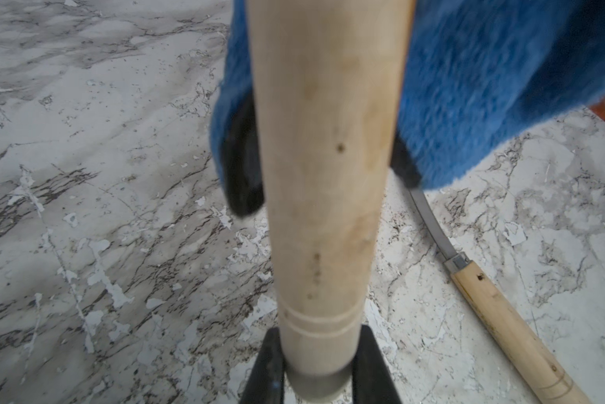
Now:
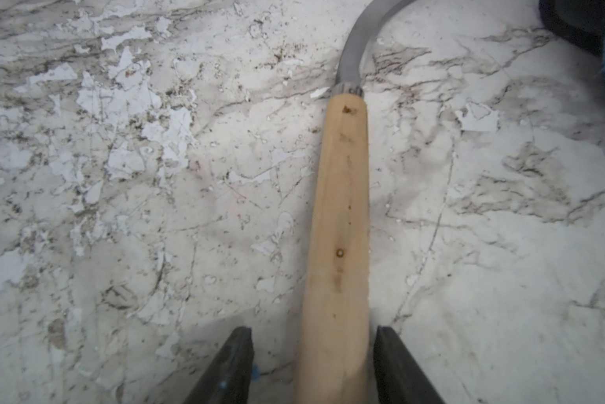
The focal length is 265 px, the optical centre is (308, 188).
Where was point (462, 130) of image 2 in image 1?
[512, 246]
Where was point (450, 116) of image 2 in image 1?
[503, 238]
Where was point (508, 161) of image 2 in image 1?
[540, 259]
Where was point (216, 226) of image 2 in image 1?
[439, 385]
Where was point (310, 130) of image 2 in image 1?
[445, 282]
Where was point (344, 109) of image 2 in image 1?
[477, 277]
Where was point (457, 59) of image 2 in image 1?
[485, 191]
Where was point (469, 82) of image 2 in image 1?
[499, 207]
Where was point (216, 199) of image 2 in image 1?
[428, 364]
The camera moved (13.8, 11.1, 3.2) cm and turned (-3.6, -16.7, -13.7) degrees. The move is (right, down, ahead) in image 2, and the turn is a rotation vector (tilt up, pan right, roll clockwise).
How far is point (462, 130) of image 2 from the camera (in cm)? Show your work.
Match in image 1: (512, 246)
Lens distortion: small
With the camera's turn undone = (512, 246) rotated by (3.6, 16.7, 13.7) degrees = (641, 317)
Disparity in y = 317 - 130 = 187 px
Pixels from centre = 317 - 188 = 129 px
Depth = (focal length × move down - pixels from centre × move ahead) / disparity = (265 × 11.1 - 129 × 3.2) / 187 = (2941.5 - 412.8) / 187 = 2528.7 / 187 = 13.5 cm
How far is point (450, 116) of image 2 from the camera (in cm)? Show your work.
Match in image 1: (503, 238)
Lens distortion: small
With the camera's turn undone = (503, 238) rotated by (3.6, 16.7, 13.7) degrees = (629, 303)
Disparity in y = 303 - 116 = 187 px
Pixels from centre = 303 - 188 = 115 px
Depth = (focal length × move down - pixels from centre × move ahead) / disparity = (265 × 11.1 - 115 × 3.2) / 187 = (2941.5 - 368) / 187 = 2573.5 / 187 = 13.8 cm
